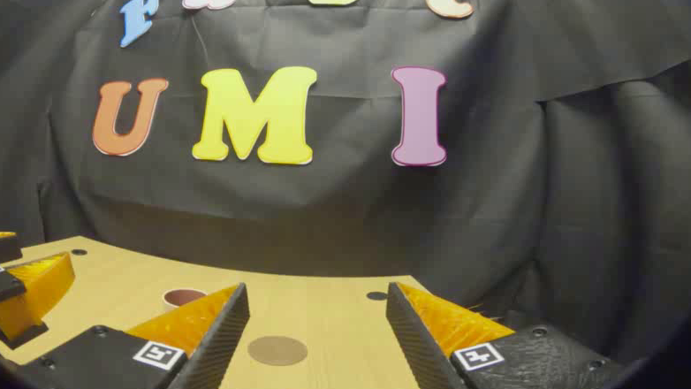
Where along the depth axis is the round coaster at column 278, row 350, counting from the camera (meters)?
~0.404 meters
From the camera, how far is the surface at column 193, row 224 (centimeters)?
~73.1 centimeters
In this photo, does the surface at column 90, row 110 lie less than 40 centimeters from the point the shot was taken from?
No
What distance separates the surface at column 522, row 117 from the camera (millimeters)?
~729 millimeters
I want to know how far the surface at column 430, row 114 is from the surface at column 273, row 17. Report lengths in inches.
~25.1 inches
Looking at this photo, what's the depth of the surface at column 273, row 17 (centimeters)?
~74.9 centimeters
